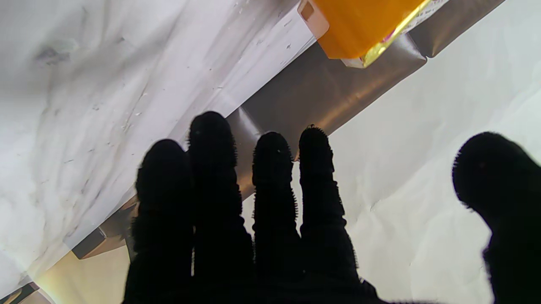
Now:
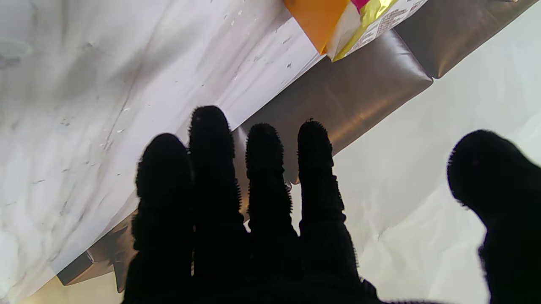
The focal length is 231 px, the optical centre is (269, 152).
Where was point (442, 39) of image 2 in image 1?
[438, 18]
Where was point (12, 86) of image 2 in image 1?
[59, 78]
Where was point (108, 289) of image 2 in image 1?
[122, 261]
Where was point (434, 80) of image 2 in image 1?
[428, 59]
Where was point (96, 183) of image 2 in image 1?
[113, 163]
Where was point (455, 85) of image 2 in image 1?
[448, 64]
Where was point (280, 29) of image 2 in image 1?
[282, 13]
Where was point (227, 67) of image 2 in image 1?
[233, 51]
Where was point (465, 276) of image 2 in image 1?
[447, 241]
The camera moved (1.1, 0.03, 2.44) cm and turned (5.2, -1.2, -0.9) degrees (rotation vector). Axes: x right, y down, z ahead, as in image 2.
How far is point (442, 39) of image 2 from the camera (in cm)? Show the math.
Match in image 1: (438, 18)
Lens distortion: small
With the camera's turn undone = (438, 18) rotated by (-5.2, 1.2, 0.9) degrees = (439, 45)
Shift in y = 45 - 39 = 6 px, too small to triangulate
Depth by eye ≈ 49.7 cm
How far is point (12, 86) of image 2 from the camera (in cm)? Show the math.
Match in image 1: (59, 78)
Lens distortion: too large to triangulate
Depth by eye ≈ 11.3 cm
